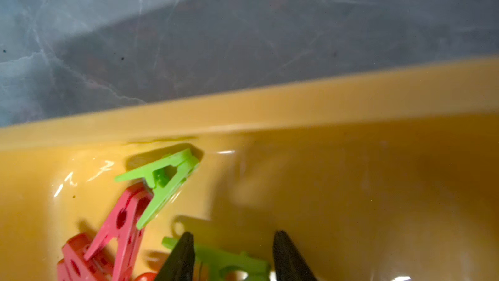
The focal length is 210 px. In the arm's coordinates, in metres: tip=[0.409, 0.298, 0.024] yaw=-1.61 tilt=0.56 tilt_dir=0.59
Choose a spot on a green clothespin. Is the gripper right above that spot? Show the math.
Green clothespin: at (230, 276)
Going straight down, the gripper lands at: (232, 235)
Gap right in the picture ≈ 0.000 m
Gap up in the picture ≈ -0.018 m
Picture right, in the arm's axes = (cos(yaw), sin(yaw)) = (cos(-1.61), sin(-1.61)) = (-0.039, -0.999)
Picture up, in the arm's axes = (-sin(yaw), cos(yaw)) = (0.999, -0.039)
Move = gap right × picture right + gap up × picture up = 0.000 × (-0.039, -0.999) + (-0.018) × (0.999, -0.039) = (-0.018, 0.001) m
Goal = tip + move = (0.409, 0.298) + (-0.018, 0.001) = (0.391, 0.299) m
Distance to move = √((-0.018)² + 0.001²) = 0.018 m
Lined up (within 0.02 m)? 0.018 < 0.02, so yes
